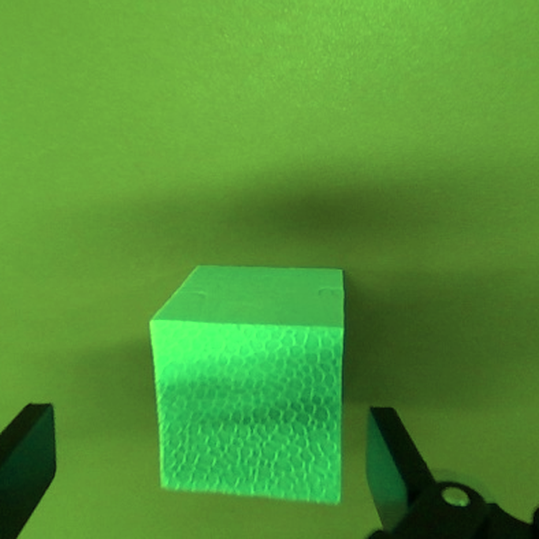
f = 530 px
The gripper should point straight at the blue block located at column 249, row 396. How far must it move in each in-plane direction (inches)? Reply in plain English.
0.4 inches to the right and 0.3 inches up in the gripper's frame.
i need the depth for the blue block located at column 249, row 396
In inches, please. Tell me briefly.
Depth: 6.3 inches.
